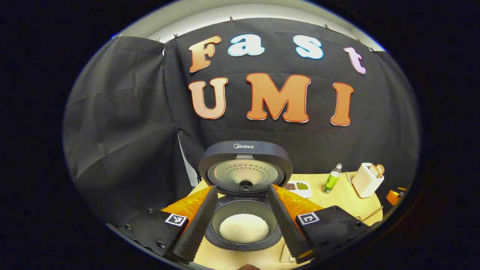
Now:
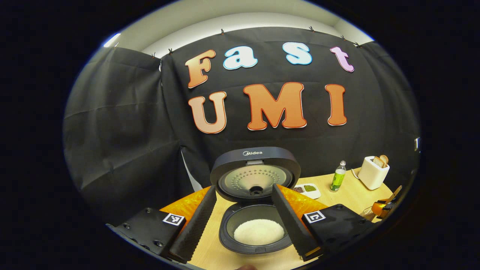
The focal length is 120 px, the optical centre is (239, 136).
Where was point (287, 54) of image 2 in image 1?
[297, 46]
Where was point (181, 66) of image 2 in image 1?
[184, 51]
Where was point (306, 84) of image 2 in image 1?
[313, 78]
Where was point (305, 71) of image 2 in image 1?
[314, 65]
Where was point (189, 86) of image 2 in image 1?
[191, 70]
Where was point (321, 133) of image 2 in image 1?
[322, 131]
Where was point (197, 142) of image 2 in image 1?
[194, 126]
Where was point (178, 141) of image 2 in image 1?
[175, 125]
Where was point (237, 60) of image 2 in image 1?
[243, 47]
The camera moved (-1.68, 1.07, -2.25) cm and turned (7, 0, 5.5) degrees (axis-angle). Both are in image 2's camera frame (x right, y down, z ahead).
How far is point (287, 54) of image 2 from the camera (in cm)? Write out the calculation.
In image 1: (297, 46)
Lens distortion: too large to triangulate
Depth: about 54.9 cm
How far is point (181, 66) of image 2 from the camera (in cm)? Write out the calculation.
In image 1: (184, 51)
Lens distortion: too large to triangulate
Depth: about 79.1 cm
